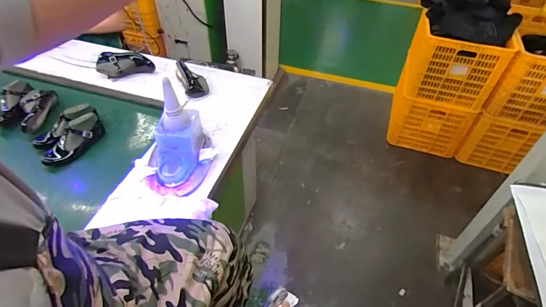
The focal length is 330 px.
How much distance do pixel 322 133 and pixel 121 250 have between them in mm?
1710

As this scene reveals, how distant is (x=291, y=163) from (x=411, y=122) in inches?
29.64

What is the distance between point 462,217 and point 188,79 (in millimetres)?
1573

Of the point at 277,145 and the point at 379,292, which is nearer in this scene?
the point at 379,292

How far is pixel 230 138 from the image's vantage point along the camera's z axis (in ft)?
3.425

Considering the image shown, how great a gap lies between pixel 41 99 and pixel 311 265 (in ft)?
4.257

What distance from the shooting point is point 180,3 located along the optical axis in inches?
78.53

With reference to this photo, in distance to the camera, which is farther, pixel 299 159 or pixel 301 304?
pixel 299 159

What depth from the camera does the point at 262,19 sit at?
232.2 centimetres

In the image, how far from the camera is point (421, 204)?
6.059ft

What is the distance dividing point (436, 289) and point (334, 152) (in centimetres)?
93.7

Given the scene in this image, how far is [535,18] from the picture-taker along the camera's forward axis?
190.8 centimetres

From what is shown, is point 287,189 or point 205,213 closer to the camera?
point 205,213

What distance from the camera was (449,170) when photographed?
2.025 metres

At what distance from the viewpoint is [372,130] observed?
2.225m

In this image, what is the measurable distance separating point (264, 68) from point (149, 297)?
6.977ft

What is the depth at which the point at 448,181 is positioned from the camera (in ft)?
6.466

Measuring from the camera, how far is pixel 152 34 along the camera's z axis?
2.296 m

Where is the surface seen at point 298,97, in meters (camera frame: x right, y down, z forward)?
(0.185, -0.415, 2.457)

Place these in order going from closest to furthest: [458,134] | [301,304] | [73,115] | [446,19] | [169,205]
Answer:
[169,205], [73,115], [301,304], [446,19], [458,134]

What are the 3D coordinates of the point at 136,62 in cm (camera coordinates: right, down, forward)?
(-52.5, -35.0, 128.1)

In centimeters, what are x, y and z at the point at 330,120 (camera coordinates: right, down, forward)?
(39.4, -22.9, 229.6)

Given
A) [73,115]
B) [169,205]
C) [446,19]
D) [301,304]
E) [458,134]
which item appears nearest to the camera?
[169,205]
